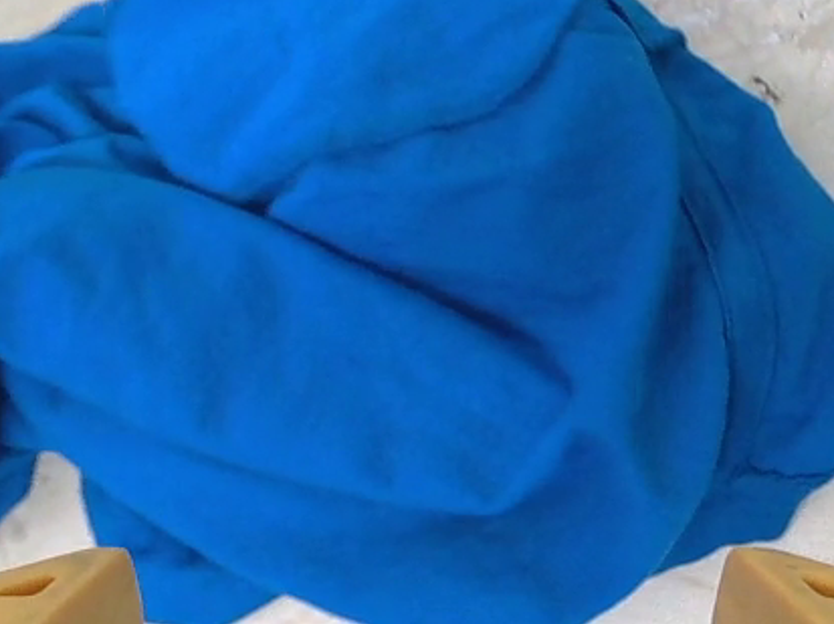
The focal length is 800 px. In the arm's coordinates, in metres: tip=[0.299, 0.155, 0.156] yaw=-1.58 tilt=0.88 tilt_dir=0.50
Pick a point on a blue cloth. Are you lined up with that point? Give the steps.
Blue cloth: pixel (429, 314)
Spot straight below the gripper: (679, 551)
Gap right in the picture ≈ -0.060 m
Gap up in the picture ≈ 0.063 m
Picture right, in the arm's axes = (cos(yaw), sin(yaw)) = (cos(-1.58), sin(-1.58)) = (-0.009, -1.000)
Picture up, in the arm's axes = (-sin(yaw), cos(yaw)) = (1.000, -0.009)
Move = gap right * picture right + gap up * picture up = -0.060 * (-0.009, -1.000) + 0.063 * (1.000, -0.009) = (0.064, 0.059) m
Target = tip + move = (0.299, 0.155) + (0.064, 0.059) = (0.363, 0.214) m
Length of the move = sqrt(0.064^2 + 0.059^2) = 0.087 m
Lined up (within 0.02 m)? 0.087 >= 0.02, so no
